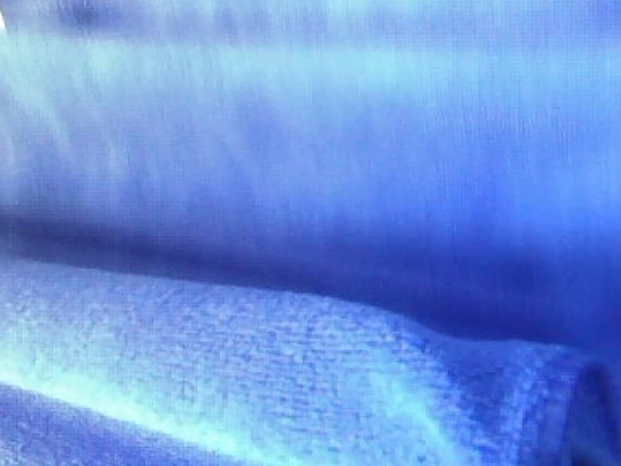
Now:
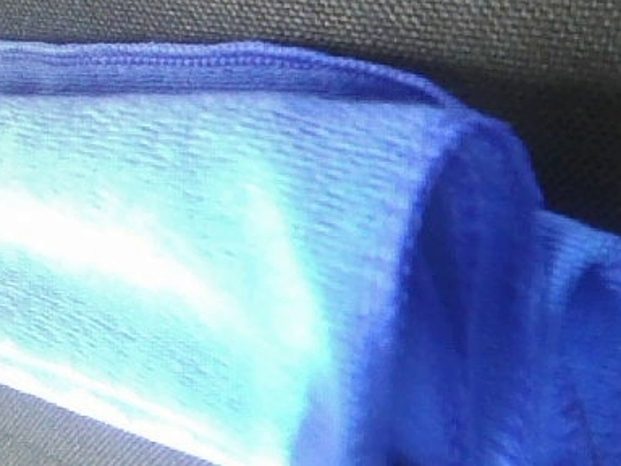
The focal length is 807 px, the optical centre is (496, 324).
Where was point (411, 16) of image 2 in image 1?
out of view
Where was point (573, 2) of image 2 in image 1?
out of view
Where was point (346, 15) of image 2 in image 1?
out of view
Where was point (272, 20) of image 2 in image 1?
out of view
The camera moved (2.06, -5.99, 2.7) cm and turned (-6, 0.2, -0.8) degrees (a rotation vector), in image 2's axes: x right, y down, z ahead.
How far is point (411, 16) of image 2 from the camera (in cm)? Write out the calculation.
Match in image 1: out of view, so can't triangulate
Estimated depth ≈ 13.7 cm
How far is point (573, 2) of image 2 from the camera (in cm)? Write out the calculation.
Match in image 1: out of view, so can't triangulate
Estimated depth ≈ 12.3 cm
